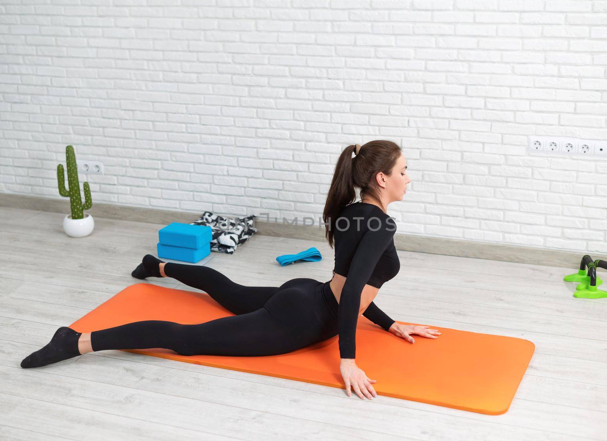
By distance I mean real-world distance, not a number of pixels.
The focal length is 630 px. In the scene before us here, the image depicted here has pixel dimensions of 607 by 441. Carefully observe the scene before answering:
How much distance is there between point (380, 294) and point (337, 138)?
1081 mm

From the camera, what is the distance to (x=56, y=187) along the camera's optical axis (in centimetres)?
460

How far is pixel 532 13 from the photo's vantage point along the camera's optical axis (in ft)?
11.2

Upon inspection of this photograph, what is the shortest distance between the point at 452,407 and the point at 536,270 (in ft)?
5.26

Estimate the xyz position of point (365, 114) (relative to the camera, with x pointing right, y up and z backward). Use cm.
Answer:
(38, 64, -383)

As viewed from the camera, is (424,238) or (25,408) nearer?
(25,408)

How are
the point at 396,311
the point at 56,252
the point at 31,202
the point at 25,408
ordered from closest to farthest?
the point at 25,408 < the point at 396,311 < the point at 56,252 < the point at 31,202

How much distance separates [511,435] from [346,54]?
7.84 ft

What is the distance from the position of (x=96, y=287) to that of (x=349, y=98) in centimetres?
182

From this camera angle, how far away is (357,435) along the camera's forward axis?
2196mm

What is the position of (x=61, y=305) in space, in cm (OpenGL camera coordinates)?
(-122, -43, -319)

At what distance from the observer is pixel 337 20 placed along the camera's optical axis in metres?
3.74

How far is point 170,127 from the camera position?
424cm

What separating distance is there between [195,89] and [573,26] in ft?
7.46

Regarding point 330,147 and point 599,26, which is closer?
point 599,26

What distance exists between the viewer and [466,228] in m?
3.85

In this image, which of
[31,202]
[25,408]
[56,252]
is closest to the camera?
[25,408]

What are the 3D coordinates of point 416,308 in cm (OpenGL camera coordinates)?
(57, -45, -320)

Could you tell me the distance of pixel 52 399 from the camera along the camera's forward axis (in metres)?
2.39

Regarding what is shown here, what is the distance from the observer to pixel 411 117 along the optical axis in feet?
12.3

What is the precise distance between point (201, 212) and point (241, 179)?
0.39m

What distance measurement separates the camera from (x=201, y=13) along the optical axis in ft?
13.0

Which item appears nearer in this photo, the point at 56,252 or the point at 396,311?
the point at 396,311
